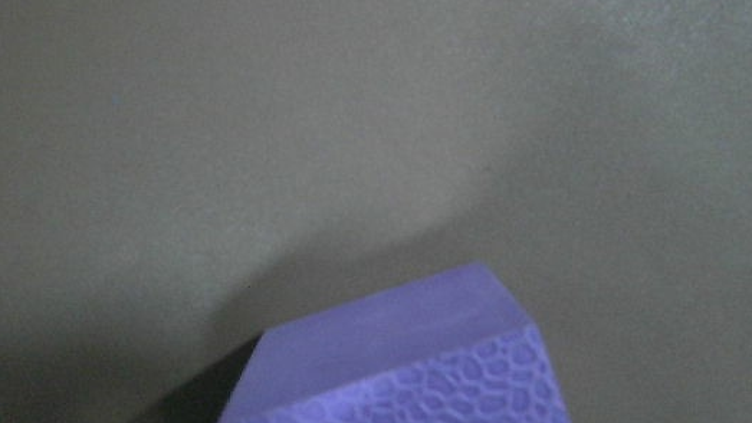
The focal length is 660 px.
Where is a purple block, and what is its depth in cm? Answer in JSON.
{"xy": [414, 387], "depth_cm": 11.7}
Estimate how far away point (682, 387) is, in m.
0.175
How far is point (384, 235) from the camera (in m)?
0.175
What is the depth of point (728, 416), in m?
0.175
